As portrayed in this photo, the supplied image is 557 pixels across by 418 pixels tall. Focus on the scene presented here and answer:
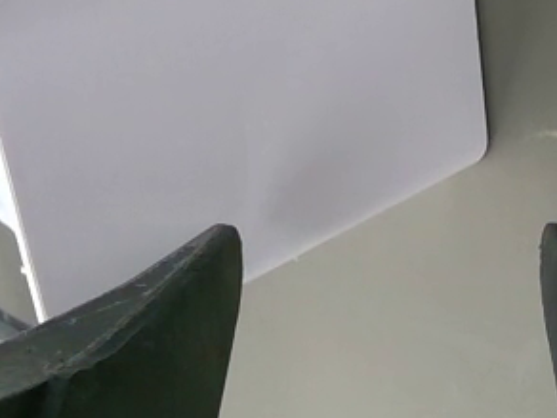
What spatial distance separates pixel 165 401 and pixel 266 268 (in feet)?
0.206

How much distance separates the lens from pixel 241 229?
160 millimetres

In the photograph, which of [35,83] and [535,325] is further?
[535,325]

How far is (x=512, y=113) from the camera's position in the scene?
0.684ft

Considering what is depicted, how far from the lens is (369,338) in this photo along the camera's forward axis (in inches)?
11.79

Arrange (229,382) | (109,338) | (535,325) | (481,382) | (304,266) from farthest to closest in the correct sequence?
(229,382), (304,266), (481,382), (535,325), (109,338)

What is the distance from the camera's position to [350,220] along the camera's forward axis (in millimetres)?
182

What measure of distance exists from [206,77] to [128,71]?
17 mm

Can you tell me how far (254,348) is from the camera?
1.229 ft

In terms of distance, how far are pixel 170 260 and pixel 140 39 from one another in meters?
0.041

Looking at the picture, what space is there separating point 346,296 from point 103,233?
174mm

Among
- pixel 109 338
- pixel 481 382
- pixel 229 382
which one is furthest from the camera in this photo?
pixel 229 382

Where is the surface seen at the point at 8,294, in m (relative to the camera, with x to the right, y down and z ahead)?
(-0.221, 0.070, 0.677)

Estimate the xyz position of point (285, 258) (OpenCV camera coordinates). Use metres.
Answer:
(0.002, 0.011, 0.171)

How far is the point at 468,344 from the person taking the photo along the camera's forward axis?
0.256 meters

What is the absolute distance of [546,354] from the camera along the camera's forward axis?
0.229m

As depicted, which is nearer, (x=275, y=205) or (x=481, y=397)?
(x=275, y=205)

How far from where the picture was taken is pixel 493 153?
219 mm

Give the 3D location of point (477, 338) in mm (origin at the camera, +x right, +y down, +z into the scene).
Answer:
(68, 44, 251)

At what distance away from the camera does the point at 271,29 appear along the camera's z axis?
157mm

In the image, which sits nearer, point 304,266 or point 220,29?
point 220,29

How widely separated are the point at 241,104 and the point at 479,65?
0.088 m

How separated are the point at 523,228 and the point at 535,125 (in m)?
0.034
